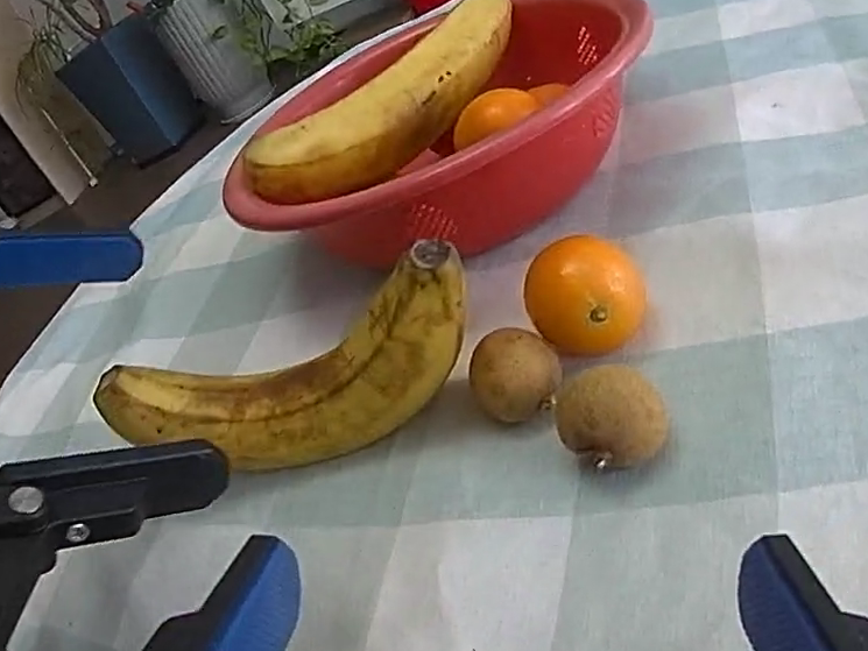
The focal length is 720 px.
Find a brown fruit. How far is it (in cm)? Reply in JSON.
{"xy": [612, 414], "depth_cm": 17.4}
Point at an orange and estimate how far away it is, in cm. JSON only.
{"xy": [585, 292], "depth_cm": 20.1}
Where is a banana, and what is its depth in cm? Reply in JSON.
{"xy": [339, 150], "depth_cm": 26.3}
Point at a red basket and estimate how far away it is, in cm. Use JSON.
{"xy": [488, 192], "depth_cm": 23.9}
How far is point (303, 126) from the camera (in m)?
0.264
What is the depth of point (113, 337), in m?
0.366
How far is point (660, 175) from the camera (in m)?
0.270
